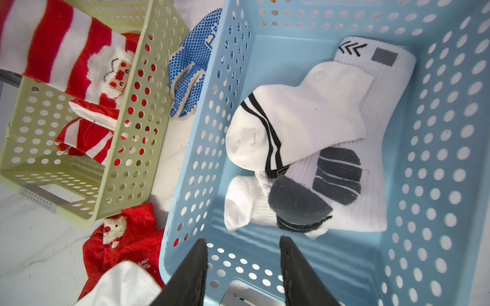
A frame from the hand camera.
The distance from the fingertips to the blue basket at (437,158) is 17.0 centimeters.
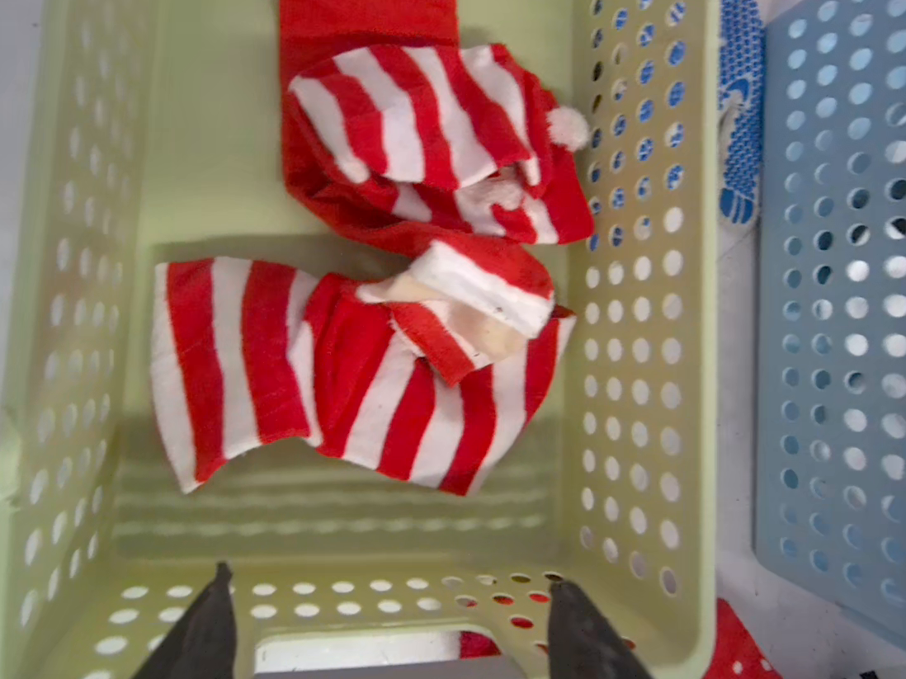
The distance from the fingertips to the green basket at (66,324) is 12.3 centimeters.
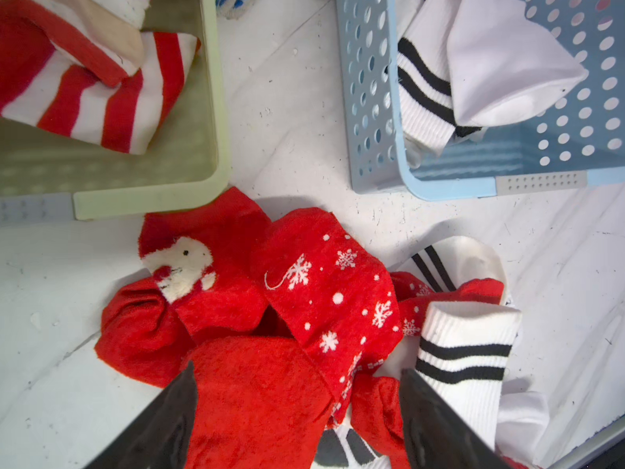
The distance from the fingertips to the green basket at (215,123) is 11.0 centimeters.
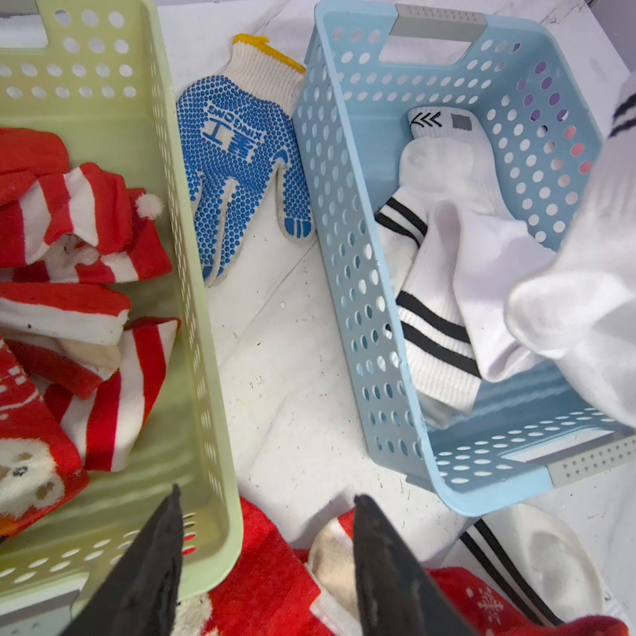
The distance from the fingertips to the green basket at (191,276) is 10.7 centimeters.
